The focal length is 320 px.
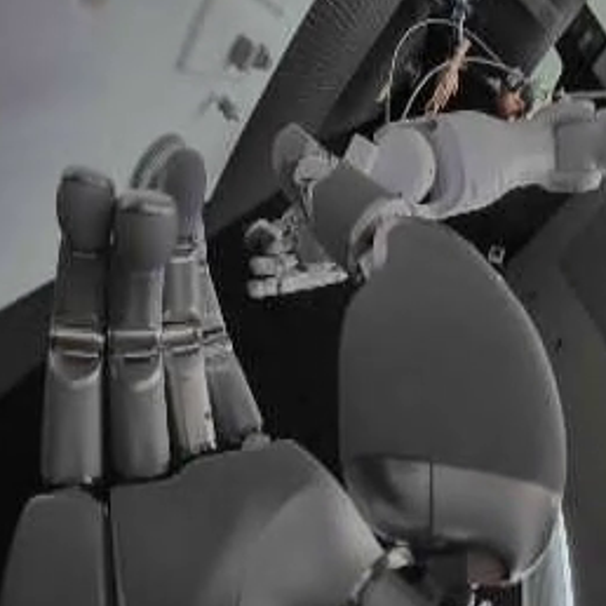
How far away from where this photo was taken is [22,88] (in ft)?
0.310

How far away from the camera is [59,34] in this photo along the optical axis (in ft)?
0.312

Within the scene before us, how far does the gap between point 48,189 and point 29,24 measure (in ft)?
0.305

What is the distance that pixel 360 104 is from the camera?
1488mm

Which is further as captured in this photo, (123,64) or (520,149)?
(520,149)

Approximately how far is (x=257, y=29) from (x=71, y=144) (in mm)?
181

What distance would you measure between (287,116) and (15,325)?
453 mm

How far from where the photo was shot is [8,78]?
85mm

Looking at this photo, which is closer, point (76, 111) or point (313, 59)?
point (76, 111)

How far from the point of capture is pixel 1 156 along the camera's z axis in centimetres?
10.5

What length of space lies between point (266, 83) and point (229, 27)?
5.24 inches

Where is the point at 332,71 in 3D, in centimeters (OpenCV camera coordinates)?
(6.1, -34.1, 52.2)

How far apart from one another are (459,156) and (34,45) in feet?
1.454

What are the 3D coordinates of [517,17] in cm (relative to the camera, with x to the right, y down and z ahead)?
(86.1, -84.0, 86.1)

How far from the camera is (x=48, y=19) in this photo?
85 millimetres

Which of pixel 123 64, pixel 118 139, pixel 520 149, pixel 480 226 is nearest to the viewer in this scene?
pixel 123 64

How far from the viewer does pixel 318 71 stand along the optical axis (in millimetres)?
461

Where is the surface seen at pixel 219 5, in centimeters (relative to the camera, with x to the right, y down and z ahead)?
(-5.6, -16.8, 17.7)

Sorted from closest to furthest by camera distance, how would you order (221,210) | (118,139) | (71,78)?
(71,78) < (118,139) < (221,210)

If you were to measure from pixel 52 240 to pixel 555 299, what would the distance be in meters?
2.629

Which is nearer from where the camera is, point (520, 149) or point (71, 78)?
point (71, 78)

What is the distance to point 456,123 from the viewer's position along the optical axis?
37.7 centimetres

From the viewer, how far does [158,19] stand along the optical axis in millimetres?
144
